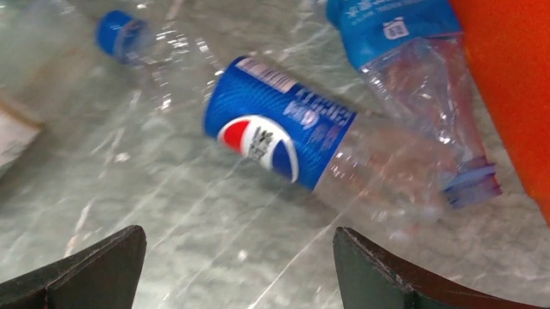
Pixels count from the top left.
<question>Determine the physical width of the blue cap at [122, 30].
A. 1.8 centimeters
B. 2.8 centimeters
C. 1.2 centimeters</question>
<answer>B</answer>
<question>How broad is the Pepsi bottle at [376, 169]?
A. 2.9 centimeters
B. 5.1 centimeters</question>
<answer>B</answer>
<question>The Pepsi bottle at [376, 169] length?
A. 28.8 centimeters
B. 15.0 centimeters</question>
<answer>B</answer>
